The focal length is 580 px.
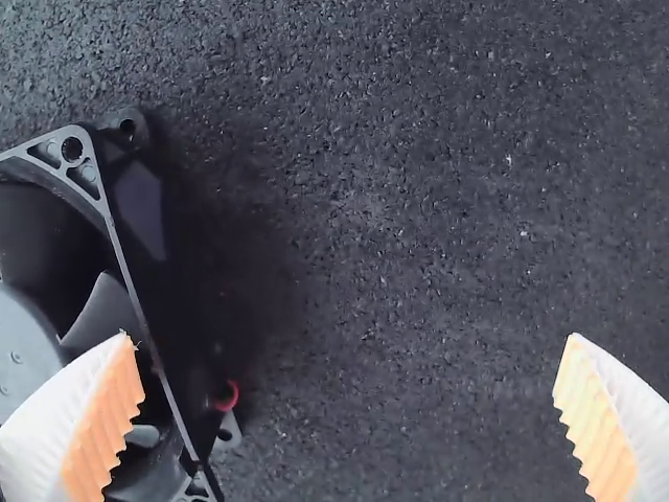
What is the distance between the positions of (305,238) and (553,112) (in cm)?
6.6

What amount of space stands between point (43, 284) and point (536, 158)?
0.115 m

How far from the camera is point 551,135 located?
12.4 centimetres

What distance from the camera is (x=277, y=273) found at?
139mm

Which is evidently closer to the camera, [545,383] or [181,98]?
[181,98]

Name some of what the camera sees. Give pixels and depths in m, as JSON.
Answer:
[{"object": "cooling fan", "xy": [63, 252], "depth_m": 0.110}]

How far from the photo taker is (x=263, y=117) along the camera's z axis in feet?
0.412

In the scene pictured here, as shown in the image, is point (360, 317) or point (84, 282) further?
point (360, 317)

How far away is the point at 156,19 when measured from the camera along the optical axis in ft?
0.386

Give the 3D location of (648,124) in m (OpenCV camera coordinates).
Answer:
(0.077, -0.035, 0.121)

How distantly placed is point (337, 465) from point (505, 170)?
0.095 m

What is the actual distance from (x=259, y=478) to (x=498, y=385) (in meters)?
0.076

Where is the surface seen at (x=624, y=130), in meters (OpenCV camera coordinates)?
(0.069, -0.033, 0.122)

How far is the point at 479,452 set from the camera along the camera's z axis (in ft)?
0.514

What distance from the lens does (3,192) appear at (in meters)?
0.102

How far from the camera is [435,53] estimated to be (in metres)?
0.119

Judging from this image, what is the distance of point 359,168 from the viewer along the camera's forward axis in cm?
12.9
